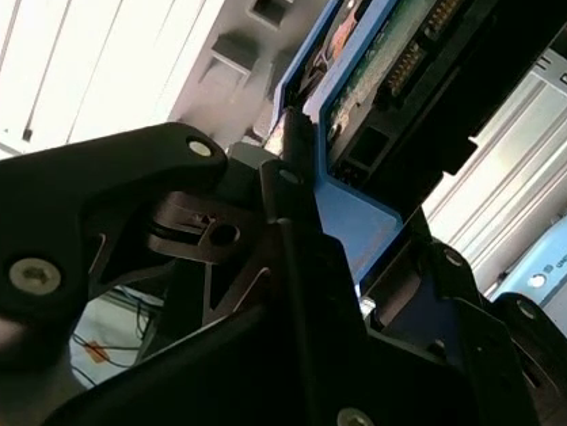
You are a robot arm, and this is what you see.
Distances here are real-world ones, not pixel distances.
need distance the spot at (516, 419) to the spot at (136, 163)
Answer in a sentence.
From the spot at (516, 419) to the spot at (136, 163) it is 7.5 cm.
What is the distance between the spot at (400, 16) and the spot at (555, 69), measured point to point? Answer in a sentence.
From the spot at (400, 16) to the spot at (555, 69) it is 21.6 cm.
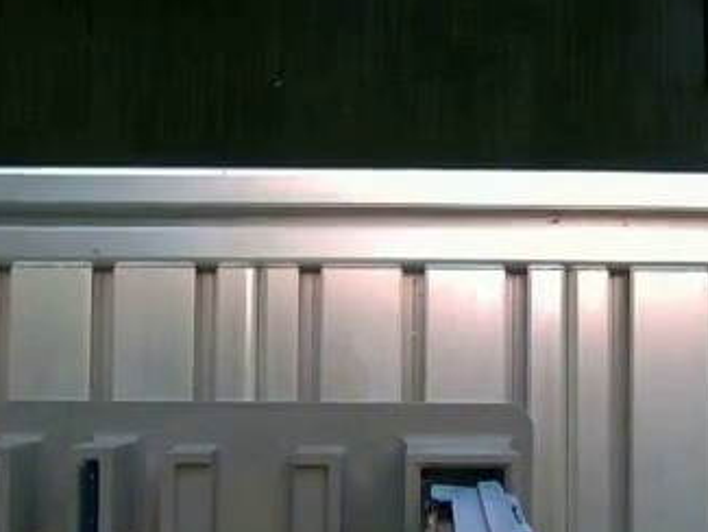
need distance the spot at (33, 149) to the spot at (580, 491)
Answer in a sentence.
From the spot at (33, 149) to the spot at (580, 491) it is 105.3 cm.
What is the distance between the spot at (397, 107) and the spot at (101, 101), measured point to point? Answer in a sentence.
From the spot at (397, 107) to the spot at (101, 101) it is 39.6 cm.
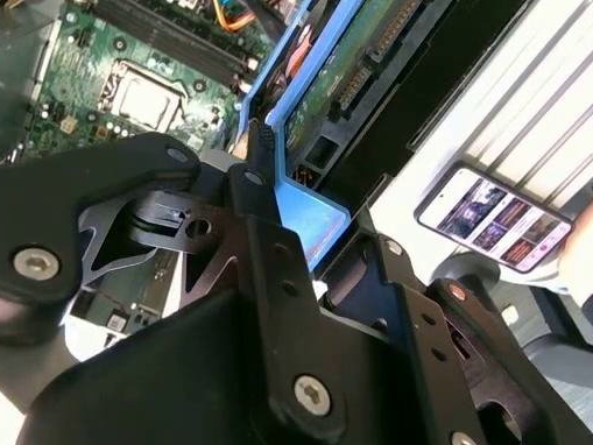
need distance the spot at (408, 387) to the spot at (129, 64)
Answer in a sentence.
From the spot at (408, 387) to the spot at (129, 64) it is 38.0 cm.
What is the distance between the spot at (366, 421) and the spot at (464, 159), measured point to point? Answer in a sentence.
From the spot at (366, 421) to the spot at (464, 159) it is 43.8 cm.
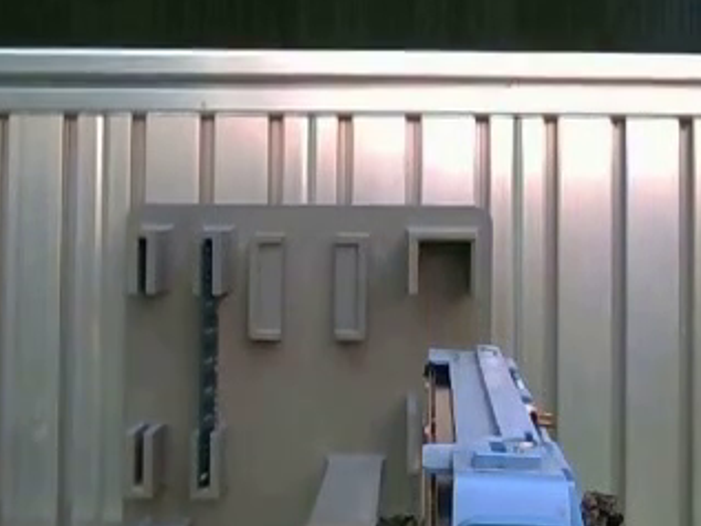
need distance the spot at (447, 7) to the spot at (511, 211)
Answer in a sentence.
From the spot at (447, 7) to the spot at (511, 211) it is 85.9 cm.
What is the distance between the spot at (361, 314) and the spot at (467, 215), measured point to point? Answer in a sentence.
From the spot at (361, 314) to the spot at (467, 215) it is 8.1 cm.
